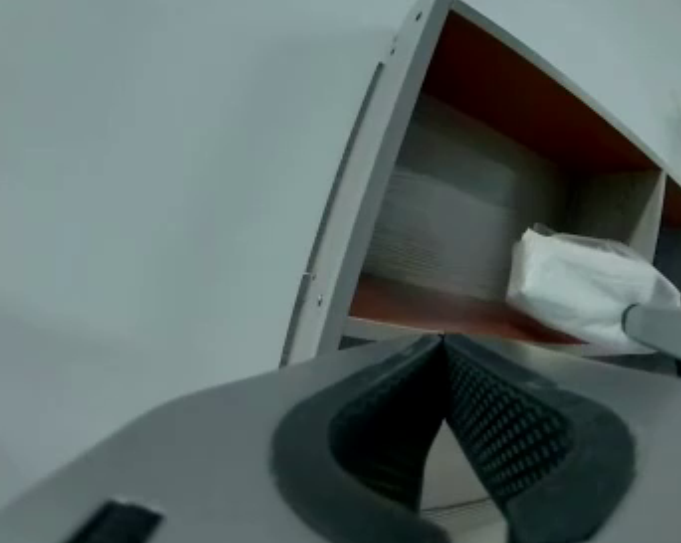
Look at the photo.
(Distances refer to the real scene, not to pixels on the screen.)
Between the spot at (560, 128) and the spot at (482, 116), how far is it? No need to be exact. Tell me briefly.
Best guess: 0.09 m.
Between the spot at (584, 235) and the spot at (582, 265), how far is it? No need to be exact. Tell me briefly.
Best guess: 0.21 m.
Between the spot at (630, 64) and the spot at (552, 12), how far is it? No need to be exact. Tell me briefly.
Best guess: 0.22 m.
